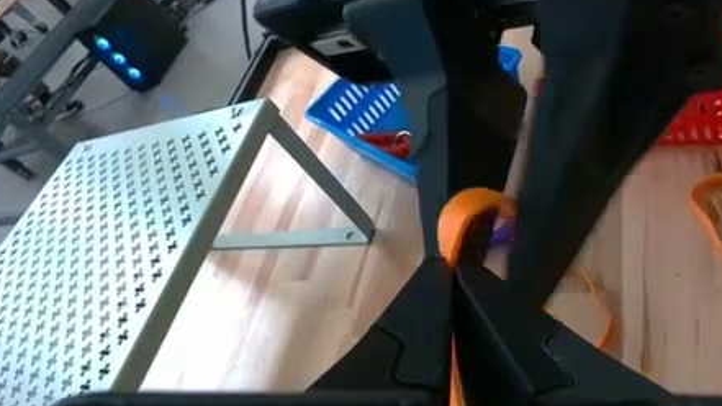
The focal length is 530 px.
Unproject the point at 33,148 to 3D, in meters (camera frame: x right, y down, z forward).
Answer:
(-2.100, -0.354, 3.549)

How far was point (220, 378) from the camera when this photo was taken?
39.8cm

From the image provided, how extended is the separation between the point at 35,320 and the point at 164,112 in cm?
305.4

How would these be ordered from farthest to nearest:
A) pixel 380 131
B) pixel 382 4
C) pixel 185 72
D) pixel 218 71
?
pixel 185 72
pixel 218 71
pixel 380 131
pixel 382 4

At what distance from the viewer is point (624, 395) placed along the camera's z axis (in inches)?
2.17

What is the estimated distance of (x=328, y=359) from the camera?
35.5cm

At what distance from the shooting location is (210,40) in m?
3.50

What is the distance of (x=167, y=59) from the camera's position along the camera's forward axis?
360.4 cm

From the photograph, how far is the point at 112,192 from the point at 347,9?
0.27 metres

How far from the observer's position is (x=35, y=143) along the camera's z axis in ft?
10.72

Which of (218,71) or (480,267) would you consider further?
(218,71)

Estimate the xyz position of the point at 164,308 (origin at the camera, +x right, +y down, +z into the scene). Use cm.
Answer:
(-9.1, 4.9, 25.5)

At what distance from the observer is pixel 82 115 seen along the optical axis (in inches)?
151.93

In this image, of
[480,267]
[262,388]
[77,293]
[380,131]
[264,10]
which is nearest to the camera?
[480,267]

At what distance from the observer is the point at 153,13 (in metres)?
3.53

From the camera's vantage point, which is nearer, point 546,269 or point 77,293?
point 546,269

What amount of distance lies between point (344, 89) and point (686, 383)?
0.33m

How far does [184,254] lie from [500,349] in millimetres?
222

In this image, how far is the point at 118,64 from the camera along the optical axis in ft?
11.28

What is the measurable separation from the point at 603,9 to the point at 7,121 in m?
3.70

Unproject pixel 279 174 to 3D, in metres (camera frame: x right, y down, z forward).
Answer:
(-0.078, -0.028, 0.518)

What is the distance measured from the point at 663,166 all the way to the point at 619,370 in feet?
0.95

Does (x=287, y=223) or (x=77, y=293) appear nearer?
(x=77, y=293)
